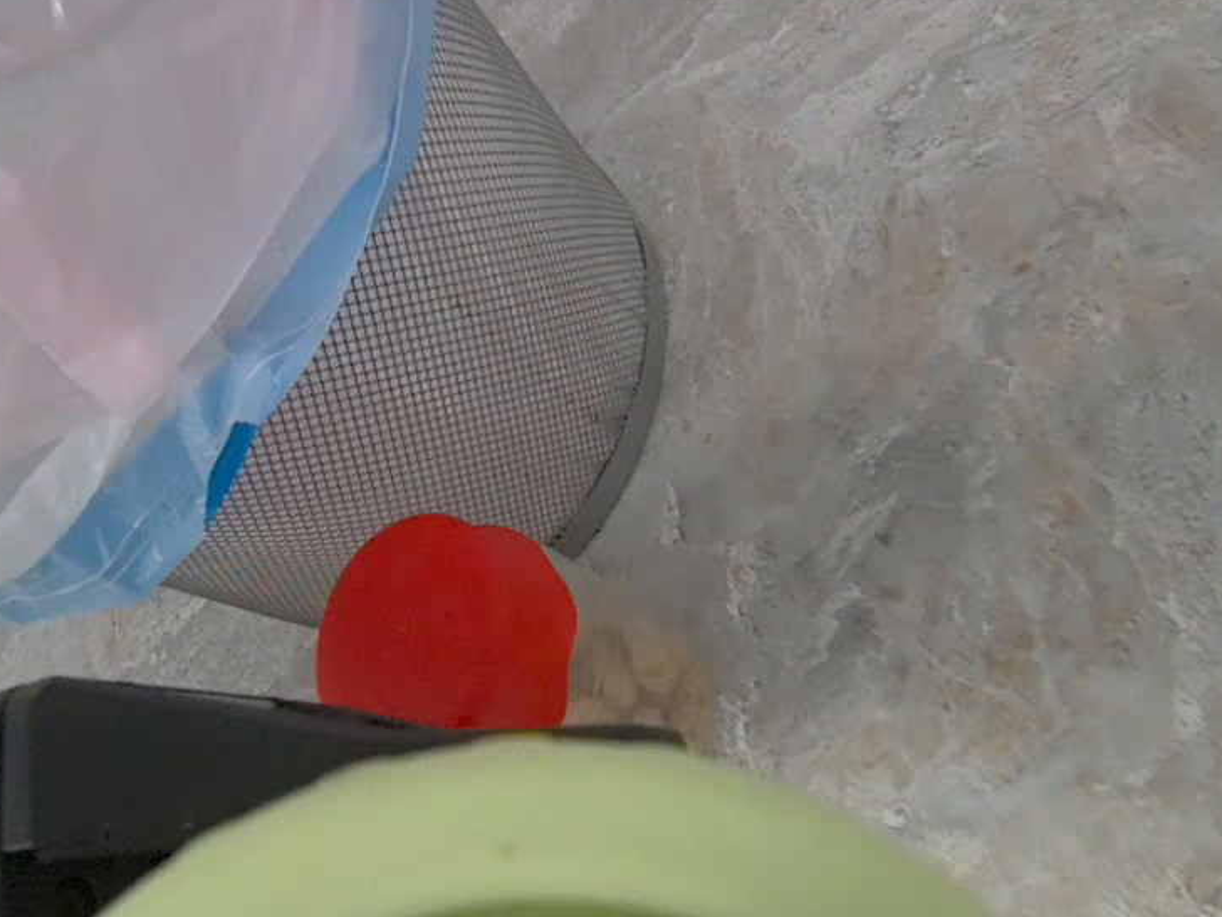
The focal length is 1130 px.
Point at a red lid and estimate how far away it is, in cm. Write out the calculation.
Pixel: (450, 620)
Edges: (332, 599), (572, 647)
Apparent size = √((572 − 332)² + (647 − 599)²) = 245 px
Real size ≈ 6.8 cm
Depth = focal length × real size / apparent size = 1130 × 6.8 / 245 = 31.4 cm
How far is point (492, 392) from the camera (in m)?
0.356
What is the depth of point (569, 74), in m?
0.511
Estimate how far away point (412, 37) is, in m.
0.272
